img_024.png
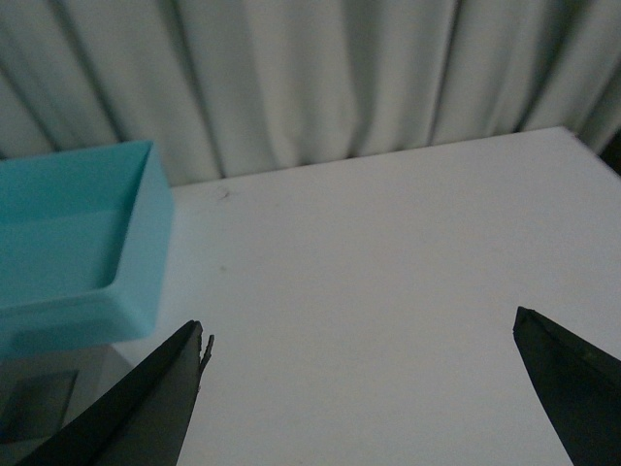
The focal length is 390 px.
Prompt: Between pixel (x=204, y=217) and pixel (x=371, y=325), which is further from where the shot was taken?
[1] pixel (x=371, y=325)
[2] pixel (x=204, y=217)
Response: 2

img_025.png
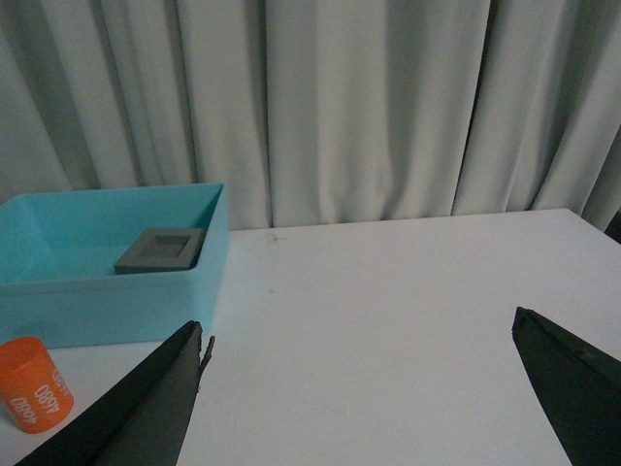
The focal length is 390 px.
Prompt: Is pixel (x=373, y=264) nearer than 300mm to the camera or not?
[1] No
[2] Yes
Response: 1

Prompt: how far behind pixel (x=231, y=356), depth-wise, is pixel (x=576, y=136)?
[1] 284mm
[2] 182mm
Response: 2

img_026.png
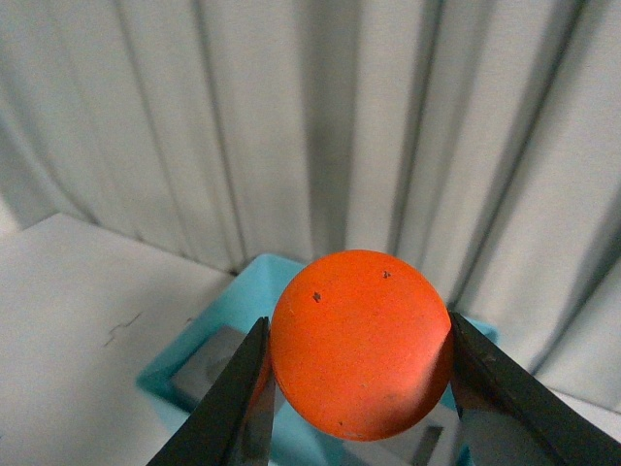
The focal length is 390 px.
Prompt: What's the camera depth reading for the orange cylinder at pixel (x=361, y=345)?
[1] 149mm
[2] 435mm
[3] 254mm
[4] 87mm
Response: 4

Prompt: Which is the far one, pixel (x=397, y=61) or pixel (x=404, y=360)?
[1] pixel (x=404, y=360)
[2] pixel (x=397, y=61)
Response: 2

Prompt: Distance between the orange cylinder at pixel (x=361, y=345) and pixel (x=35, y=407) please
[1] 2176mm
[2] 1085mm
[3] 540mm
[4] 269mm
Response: 3

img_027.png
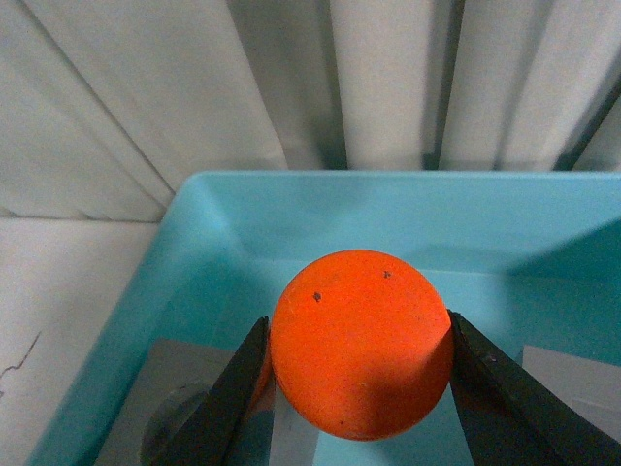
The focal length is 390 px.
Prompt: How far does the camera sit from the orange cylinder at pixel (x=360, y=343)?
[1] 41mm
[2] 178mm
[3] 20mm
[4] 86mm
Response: 4

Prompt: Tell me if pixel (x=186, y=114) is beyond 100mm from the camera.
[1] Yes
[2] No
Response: 1

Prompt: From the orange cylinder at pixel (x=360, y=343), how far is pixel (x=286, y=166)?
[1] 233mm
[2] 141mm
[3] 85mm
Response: 1

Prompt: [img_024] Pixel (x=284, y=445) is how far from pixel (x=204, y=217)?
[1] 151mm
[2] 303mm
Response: 2

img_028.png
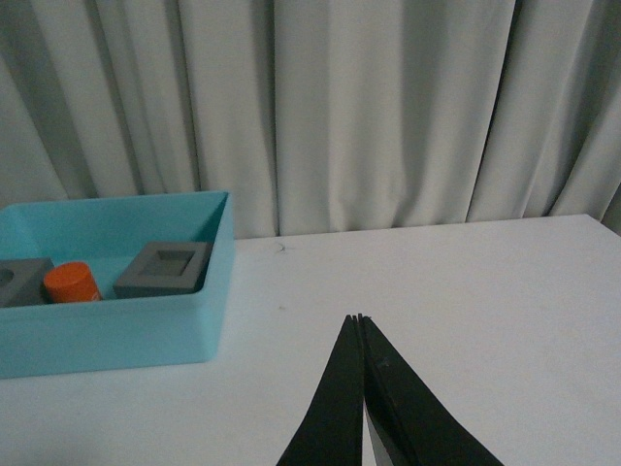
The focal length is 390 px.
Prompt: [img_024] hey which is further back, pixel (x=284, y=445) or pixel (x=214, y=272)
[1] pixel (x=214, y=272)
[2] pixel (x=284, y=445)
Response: 1

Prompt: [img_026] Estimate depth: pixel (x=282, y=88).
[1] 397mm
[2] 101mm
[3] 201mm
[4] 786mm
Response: 1

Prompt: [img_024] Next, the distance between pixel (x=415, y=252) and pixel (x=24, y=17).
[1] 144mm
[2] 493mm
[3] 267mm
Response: 2

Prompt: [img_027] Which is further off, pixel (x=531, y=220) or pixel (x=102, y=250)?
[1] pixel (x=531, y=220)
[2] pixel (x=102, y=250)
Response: 2

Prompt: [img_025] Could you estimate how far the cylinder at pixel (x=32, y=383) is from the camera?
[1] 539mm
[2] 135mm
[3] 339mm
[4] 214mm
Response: 3

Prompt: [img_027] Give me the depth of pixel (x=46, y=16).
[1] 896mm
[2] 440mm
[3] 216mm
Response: 3

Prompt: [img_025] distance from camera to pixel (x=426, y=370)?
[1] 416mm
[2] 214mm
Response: 1

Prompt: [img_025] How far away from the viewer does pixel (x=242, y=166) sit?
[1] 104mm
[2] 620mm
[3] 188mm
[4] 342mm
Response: 2

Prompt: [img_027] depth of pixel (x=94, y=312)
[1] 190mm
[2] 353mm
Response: 2

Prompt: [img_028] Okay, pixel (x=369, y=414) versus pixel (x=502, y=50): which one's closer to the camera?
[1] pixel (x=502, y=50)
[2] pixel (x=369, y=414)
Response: 2

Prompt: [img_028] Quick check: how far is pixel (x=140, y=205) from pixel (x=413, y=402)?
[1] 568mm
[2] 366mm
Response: 1

